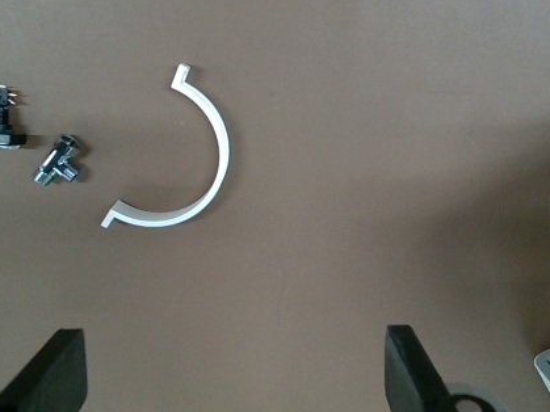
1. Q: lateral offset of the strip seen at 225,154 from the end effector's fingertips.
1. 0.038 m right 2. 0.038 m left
2.
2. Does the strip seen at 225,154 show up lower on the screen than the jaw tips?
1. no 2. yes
1.
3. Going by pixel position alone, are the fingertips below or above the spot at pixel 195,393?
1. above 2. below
1.
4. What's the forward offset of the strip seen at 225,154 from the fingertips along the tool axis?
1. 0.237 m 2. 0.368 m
2.
